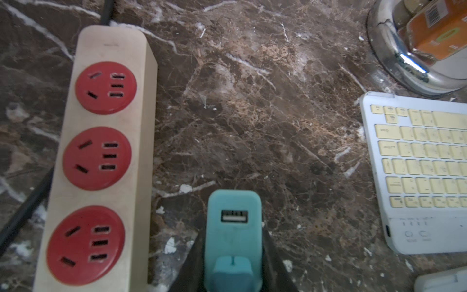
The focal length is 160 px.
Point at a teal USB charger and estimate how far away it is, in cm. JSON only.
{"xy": [234, 228], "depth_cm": 7.3}
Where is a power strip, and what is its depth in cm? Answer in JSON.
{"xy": [94, 246], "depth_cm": 8.8}
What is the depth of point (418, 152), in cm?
17.1
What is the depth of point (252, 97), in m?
0.16
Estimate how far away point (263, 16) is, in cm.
18.8
